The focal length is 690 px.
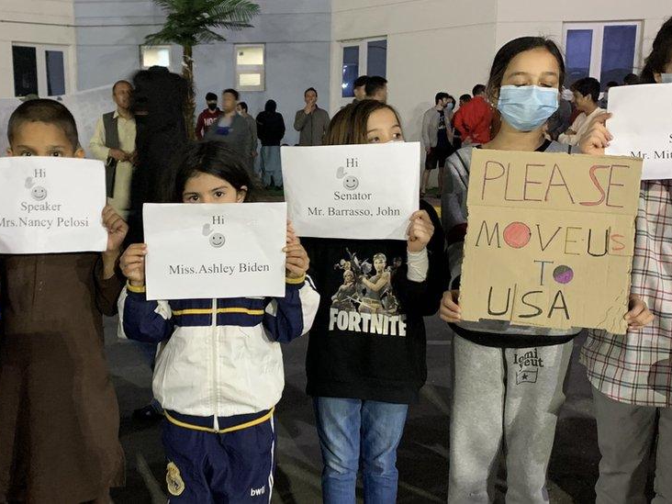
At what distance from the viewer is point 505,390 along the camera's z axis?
94.0 inches

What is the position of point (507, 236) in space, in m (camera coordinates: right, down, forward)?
(0.51, -0.05, 2.07)

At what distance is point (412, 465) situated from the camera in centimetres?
350

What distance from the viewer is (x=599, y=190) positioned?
2.02 meters

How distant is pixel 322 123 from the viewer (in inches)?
522

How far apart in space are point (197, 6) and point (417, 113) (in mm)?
4988

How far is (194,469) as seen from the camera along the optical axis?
2.15 metres

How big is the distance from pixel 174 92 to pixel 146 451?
76.8 inches

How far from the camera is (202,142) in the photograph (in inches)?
90.4

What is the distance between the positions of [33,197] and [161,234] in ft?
1.57

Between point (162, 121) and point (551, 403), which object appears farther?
point (162, 121)

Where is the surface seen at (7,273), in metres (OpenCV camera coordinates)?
(-1.14, 0.07, 2.33)

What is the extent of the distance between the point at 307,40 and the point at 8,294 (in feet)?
46.6

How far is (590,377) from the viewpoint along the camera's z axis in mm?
2383

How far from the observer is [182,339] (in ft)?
7.13

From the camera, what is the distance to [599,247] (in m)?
2.03

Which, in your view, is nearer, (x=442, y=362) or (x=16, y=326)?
(x=16, y=326)

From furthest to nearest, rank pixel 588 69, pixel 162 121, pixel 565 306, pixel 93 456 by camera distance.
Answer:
pixel 588 69 > pixel 162 121 > pixel 93 456 > pixel 565 306

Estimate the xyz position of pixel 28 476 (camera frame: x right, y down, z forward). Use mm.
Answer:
(-1069, 780, 2342)

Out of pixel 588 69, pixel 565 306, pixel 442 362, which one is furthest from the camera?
pixel 588 69

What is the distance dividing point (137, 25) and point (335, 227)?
15.3 m

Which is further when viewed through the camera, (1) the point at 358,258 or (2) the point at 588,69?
(2) the point at 588,69

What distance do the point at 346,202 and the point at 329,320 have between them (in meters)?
0.45
